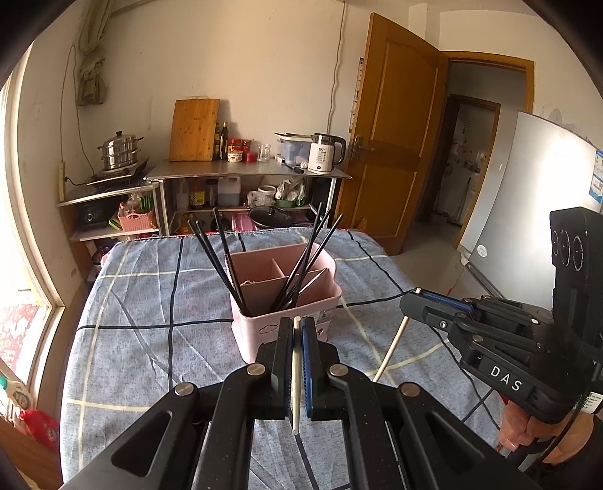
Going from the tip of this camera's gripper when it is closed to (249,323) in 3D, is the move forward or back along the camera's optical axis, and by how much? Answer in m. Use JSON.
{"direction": "forward", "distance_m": 0.139}

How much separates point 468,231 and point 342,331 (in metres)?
2.832

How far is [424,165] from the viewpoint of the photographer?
1.562 metres

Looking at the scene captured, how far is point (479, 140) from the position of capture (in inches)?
90.22

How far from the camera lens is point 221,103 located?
1.219 metres

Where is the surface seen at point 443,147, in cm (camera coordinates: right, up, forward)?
(200.5, 161.1, 244.6)

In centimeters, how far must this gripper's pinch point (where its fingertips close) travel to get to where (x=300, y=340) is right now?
2.0

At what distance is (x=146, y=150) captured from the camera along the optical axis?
1209mm

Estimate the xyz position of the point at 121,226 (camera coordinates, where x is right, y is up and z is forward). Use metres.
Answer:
(-1.021, 0.218, 1.040)

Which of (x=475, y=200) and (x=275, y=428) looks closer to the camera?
(x=275, y=428)

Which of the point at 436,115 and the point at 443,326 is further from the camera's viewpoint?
the point at 436,115

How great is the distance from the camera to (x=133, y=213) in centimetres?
103.3

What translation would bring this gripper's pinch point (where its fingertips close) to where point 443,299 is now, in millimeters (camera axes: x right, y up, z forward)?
(104, 9, 12)

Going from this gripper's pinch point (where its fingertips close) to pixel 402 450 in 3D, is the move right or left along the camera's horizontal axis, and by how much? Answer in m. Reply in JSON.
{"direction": "right", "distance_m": 0.034}

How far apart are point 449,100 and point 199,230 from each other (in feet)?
11.458

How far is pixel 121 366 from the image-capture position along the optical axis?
10.26 inches

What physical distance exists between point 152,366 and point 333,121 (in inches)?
71.81

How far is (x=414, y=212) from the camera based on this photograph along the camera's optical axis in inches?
71.88

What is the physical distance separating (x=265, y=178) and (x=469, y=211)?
244.2 cm

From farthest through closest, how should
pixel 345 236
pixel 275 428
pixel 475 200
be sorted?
pixel 475 200 > pixel 345 236 > pixel 275 428

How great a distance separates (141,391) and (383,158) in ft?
5.663

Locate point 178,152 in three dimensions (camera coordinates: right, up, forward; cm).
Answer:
(-80.1, 74.0, 126.4)

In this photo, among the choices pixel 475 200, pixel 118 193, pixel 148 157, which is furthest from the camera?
pixel 475 200

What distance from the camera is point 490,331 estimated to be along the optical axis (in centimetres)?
9.6

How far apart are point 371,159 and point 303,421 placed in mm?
1562

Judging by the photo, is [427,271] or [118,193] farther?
[427,271]

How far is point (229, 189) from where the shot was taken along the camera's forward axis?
4.823 feet
